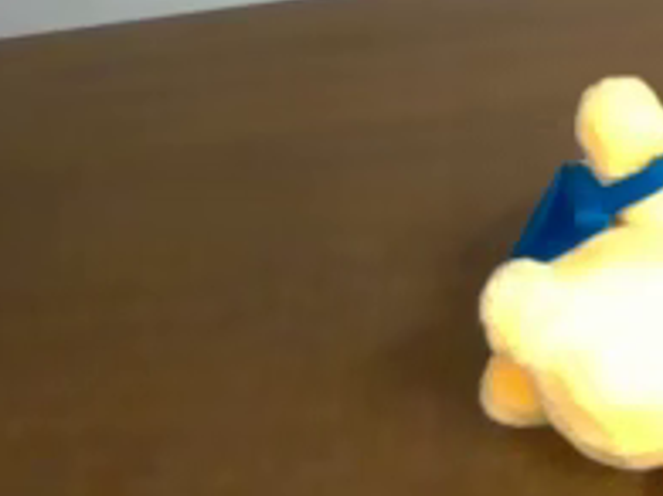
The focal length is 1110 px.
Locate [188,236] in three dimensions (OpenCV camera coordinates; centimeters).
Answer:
(-5.6, -0.5, 46.3)

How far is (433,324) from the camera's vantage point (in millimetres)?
382

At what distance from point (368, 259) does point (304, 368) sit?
0.059m

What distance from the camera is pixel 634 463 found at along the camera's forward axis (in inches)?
11.37

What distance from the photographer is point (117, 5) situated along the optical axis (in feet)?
2.169

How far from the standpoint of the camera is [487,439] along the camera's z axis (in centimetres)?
33.4

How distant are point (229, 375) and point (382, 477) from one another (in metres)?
0.078

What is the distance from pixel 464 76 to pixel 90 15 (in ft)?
0.847

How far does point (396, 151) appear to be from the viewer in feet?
1.575

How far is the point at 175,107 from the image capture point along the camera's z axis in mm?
561

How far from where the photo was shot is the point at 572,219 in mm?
319

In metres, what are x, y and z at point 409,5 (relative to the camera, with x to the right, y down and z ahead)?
(0.044, -0.133, 0.600)

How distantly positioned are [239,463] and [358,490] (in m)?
0.042

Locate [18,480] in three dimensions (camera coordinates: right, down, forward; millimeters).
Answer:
(-98, 74, 370)

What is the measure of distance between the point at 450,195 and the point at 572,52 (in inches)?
4.82

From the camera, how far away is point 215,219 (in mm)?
470

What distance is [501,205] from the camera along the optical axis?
42.9 cm
